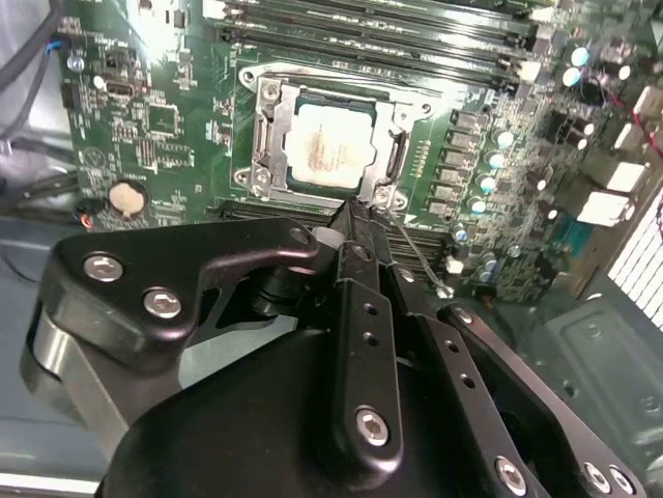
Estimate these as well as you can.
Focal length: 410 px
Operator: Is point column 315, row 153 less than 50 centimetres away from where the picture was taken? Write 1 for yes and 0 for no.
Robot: 1
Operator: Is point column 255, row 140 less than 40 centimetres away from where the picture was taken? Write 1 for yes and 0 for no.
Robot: 1
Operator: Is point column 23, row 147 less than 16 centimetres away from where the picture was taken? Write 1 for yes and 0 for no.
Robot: 0
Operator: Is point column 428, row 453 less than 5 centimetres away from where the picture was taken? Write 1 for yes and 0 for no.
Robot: 0
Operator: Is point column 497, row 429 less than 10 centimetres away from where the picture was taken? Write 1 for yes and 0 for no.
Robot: 1
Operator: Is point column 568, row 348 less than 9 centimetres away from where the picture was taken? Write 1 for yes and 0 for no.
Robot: 0
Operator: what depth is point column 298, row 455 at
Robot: Point column 298, row 455 sits about 6.0 centimetres away.
